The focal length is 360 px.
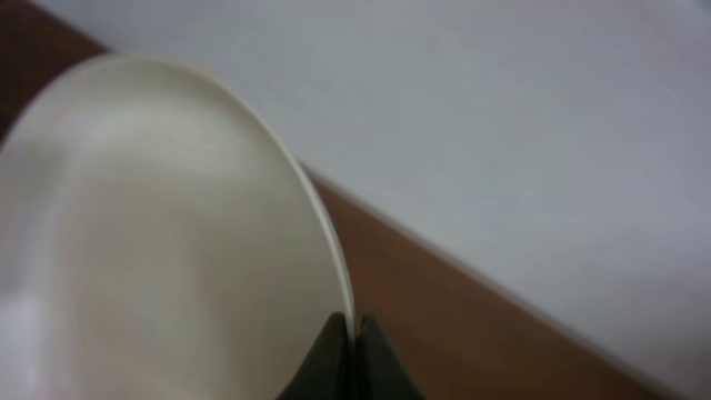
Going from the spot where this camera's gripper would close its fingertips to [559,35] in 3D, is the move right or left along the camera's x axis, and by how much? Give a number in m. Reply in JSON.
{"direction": "right", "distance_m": 0.193}

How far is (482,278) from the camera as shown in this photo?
57.4 centimetres

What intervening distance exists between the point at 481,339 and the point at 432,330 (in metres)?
0.090

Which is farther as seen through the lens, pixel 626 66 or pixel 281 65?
pixel 281 65

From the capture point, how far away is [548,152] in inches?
16.17

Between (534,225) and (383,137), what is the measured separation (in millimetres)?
237

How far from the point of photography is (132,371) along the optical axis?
0.505 ft

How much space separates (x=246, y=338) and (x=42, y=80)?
1.357 feet

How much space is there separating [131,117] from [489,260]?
519mm

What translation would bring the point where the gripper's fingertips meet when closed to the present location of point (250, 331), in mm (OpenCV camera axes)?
(-37, 14, 36)

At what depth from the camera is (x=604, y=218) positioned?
0.452 metres

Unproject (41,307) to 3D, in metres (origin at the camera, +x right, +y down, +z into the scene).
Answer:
(-0.143, 0.050, 0.165)

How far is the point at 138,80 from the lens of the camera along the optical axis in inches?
5.06

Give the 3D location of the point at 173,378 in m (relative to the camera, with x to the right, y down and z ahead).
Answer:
(-0.074, 0.074, 0.148)

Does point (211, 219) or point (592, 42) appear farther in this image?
point (592, 42)

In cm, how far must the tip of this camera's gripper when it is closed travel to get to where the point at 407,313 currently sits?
38.4

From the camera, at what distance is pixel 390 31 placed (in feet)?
1.189

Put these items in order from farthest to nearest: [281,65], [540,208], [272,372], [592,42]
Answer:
1. [540,208]
2. [281,65]
3. [592,42]
4. [272,372]

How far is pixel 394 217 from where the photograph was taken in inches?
20.79

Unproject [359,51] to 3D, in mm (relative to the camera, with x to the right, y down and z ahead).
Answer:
(8, -156, 382)

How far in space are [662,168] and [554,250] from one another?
0.164m

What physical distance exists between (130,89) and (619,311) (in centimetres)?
69.1

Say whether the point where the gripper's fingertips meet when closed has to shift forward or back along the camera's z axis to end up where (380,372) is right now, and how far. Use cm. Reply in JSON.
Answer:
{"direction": "back", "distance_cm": 3.2}

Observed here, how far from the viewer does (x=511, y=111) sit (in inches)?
15.31

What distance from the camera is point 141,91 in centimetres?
12.9

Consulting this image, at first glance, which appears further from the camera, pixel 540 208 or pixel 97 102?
pixel 540 208

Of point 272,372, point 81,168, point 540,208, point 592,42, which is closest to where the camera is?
point 272,372
